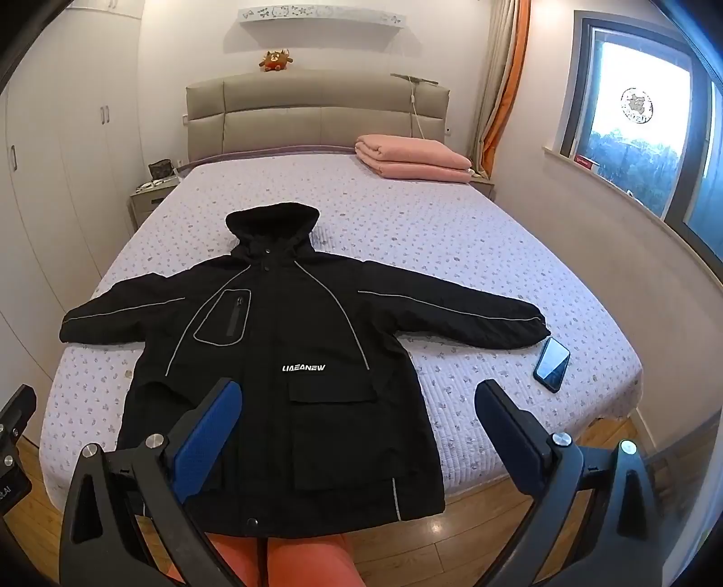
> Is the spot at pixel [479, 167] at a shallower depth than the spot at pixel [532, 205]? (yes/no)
no
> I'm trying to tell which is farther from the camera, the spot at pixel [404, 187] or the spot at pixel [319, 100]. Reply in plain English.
When the spot at pixel [404, 187] and the spot at pixel [319, 100] are compared by camera distance, the farther is the spot at pixel [319, 100].
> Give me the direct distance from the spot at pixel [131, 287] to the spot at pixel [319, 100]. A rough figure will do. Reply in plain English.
The distance separating the spot at pixel [131, 287] and the spot at pixel [319, 100] is roughly 1.8 meters.
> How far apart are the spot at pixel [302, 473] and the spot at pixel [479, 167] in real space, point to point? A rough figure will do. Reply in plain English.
The distance separating the spot at pixel [302, 473] and the spot at pixel [479, 167] is roughly 2.8 meters.
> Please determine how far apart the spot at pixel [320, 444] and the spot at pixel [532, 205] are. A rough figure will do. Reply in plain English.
Measured point to point, the spot at pixel [320, 444] and the spot at pixel [532, 205] are 2.4 meters apart.
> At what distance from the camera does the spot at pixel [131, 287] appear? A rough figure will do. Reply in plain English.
The estimated depth of the spot at pixel [131, 287] from the camera is 0.6 meters.
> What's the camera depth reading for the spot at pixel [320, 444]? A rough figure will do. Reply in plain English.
From the viewpoint of this photo, the spot at pixel [320, 444] is 0.4 meters away.
